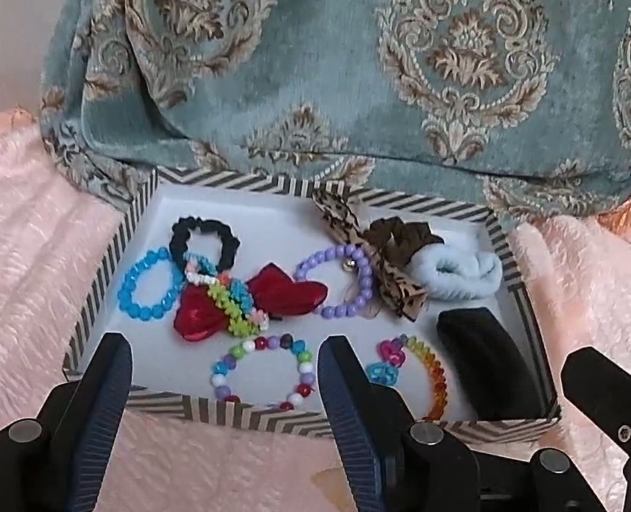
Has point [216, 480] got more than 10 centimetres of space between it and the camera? Yes.
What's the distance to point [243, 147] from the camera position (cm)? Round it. Looks like 46 centimetres.
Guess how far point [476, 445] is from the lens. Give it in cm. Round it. Somewhere near 28 centimetres.
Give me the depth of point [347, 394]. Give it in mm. I'd estimate 99 millimetres.
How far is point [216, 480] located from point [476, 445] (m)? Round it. That's roughly 0.17 metres.
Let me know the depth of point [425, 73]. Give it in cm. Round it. About 45 centimetres from the camera.
